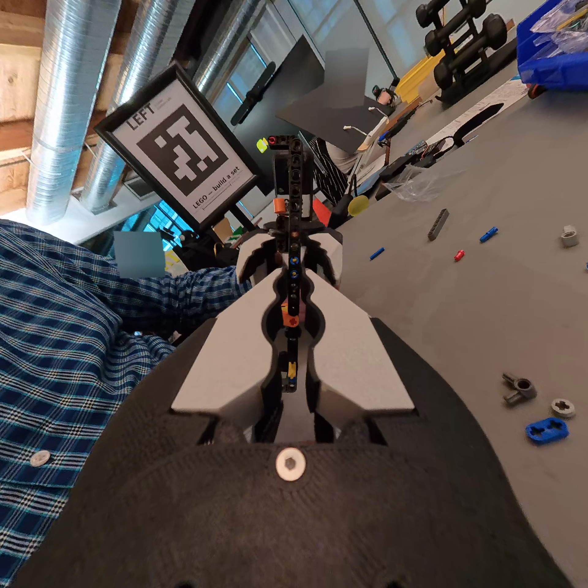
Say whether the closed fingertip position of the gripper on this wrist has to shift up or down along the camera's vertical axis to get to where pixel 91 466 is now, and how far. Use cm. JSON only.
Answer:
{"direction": "down", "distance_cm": 5.1}

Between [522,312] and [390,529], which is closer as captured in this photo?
[390,529]

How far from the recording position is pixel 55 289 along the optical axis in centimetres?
29.3

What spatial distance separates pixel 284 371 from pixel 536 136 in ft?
1.403

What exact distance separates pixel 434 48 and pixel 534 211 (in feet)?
3.161

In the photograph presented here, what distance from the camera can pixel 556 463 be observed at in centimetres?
10.8

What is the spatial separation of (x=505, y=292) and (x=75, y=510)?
245 millimetres

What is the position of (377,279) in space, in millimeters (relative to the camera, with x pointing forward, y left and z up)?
(320, -108, 19)

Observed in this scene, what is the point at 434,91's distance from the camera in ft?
3.871

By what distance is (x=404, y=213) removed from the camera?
1.345 ft

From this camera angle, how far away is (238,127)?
3.553m

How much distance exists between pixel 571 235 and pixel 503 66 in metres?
0.949

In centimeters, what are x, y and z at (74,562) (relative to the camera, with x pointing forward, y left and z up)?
(3.8, 3.4, -4.1)

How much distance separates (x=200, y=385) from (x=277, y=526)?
38 millimetres

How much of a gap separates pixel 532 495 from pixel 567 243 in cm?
16.8

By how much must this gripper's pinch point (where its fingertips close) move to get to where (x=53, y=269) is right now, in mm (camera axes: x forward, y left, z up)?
(169, 314, 18)

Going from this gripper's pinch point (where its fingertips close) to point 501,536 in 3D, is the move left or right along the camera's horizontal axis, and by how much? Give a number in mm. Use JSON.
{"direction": "right", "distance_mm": 34}

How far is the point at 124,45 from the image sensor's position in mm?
3105

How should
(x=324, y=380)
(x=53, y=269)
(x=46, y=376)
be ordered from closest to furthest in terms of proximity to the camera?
(x=324, y=380) → (x=46, y=376) → (x=53, y=269)

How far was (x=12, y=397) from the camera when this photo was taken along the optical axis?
196 millimetres

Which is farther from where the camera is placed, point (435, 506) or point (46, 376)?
point (46, 376)

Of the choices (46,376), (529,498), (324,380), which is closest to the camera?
(324,380)

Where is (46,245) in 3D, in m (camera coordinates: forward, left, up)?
(0.343, 0.343, 0.067)

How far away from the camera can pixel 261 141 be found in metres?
3.389

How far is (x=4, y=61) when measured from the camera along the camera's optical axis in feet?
7.925

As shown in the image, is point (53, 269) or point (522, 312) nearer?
point (522, 312)

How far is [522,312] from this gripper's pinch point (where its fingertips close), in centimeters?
15.5
